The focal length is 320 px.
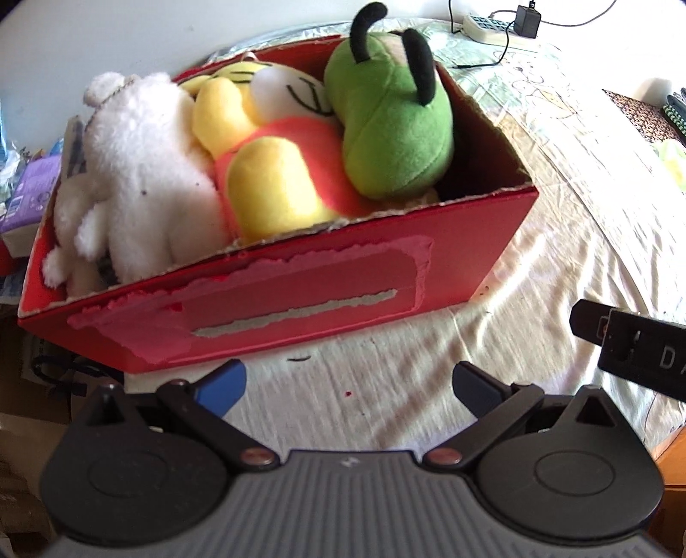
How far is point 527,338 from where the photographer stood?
218 millimetres

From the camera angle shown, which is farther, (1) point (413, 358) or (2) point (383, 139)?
(1) point (413, 358)

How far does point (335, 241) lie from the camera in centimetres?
11.9

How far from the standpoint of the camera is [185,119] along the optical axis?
0.440ft

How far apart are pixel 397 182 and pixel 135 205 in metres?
0.12

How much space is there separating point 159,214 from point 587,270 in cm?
32.9

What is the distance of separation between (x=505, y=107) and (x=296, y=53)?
11.46 inches

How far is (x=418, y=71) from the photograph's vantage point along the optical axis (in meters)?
0.10

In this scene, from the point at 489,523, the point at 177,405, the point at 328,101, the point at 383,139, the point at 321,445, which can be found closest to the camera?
the point at 489,523

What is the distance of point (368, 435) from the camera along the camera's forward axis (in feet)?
0.65

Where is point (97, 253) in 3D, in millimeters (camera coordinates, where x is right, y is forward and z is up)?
(-134, 127, 17)

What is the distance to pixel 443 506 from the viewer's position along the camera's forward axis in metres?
0.04

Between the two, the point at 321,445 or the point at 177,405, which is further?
the point at 321,445

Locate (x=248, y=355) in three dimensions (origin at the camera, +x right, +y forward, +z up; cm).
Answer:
(-7.6, 21.9, -5.1)

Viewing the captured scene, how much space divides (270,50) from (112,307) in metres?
0.21

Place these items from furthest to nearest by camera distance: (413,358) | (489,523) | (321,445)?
1. (413,358)
2. (321,445)
3. (489,523)

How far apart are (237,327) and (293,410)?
0.251 ft

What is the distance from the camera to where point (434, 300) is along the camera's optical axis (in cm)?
21.1

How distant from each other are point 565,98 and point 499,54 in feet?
0.49

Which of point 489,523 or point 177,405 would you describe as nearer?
point 489,523

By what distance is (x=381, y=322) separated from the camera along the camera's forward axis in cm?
22.4

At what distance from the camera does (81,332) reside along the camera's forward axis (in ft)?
0.42

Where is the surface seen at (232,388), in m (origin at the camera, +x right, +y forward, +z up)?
(-0.048, 0.116, -0.041)
